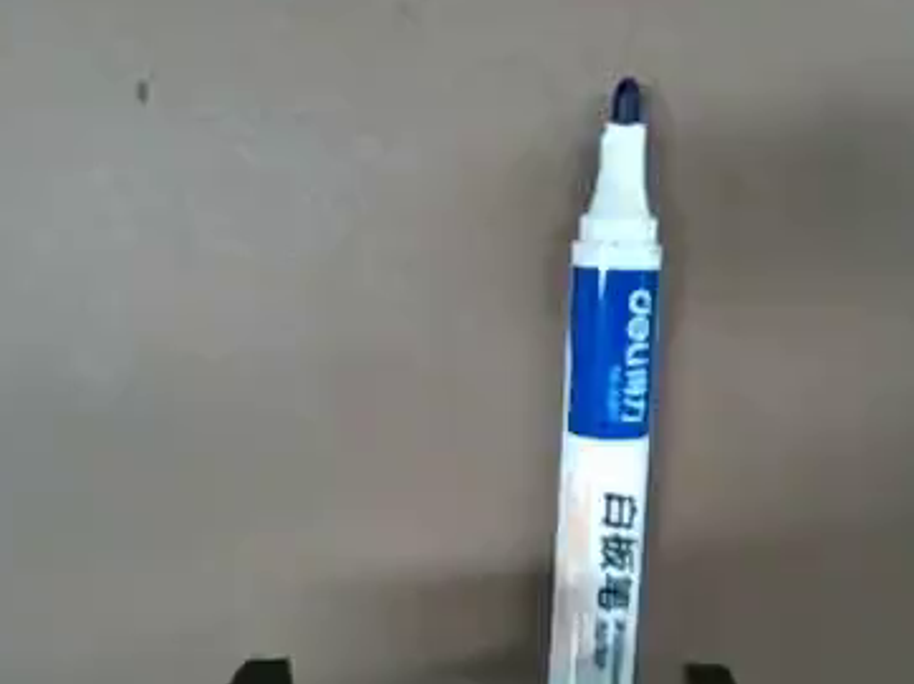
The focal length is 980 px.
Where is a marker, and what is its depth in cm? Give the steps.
Pixel: (614, 251)
Opposite edges: (562, 466), (648, 470)
Size in pixels = sqrt((648 - 562)^2 + (470 - 466)^2) = 86 px
Real size ≈ 1.4 cm
Depth = focal length * real size / size in pixels = 980 * 1.4 / 86 = 16.0 cm
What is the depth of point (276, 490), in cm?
17.9
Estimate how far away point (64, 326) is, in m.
0.177
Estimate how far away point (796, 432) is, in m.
0.171
